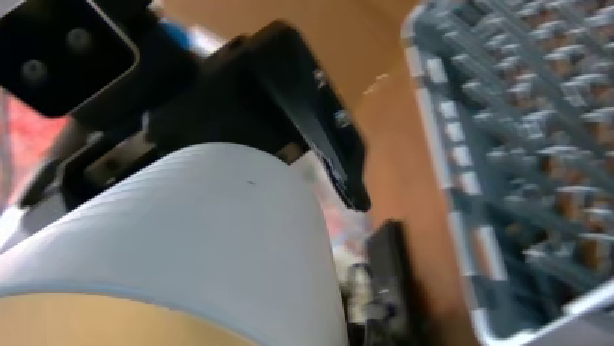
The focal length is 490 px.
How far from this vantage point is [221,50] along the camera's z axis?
0.712 feet

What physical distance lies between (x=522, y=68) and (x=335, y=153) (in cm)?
46.6

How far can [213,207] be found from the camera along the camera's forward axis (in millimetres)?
93

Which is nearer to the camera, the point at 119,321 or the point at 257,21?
the point at 119,321

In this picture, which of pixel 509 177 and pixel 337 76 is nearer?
pixel 509 177

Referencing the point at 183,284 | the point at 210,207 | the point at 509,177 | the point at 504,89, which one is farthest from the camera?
the point at 504,89

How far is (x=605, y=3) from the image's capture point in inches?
19.09

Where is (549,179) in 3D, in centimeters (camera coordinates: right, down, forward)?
(22.9, 0.6, 44.4)

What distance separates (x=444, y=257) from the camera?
1.801ft

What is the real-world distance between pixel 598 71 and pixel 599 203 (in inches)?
5.40

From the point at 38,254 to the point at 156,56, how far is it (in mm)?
141

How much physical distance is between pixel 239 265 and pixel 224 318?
0.014 m

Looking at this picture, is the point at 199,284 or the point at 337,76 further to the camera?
the point at 337,76

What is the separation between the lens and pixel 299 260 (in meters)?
0.094

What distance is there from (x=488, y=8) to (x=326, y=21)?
32.0 centimetres

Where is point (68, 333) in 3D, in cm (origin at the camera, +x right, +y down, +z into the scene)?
(-5.5, 3.7, 11.6)

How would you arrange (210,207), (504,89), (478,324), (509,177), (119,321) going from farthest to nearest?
(504,89) > (509,177) > (478,324) > (119,321) > (210,207)

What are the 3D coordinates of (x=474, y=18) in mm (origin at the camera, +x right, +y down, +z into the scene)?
(214, -196, 613)

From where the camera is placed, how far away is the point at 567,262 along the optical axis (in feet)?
1.293

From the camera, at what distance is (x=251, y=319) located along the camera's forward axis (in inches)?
2.65

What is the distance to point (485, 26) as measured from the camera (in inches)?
23.25

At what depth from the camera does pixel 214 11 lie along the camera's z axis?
0.869m
